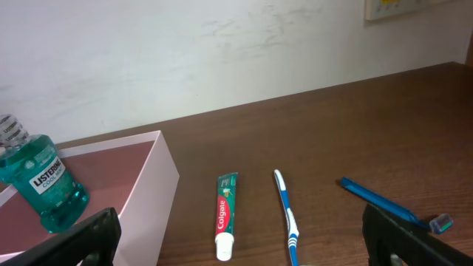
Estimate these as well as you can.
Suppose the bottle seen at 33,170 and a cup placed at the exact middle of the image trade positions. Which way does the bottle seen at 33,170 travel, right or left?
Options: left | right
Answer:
right
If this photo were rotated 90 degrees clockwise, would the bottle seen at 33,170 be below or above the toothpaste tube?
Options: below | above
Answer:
above
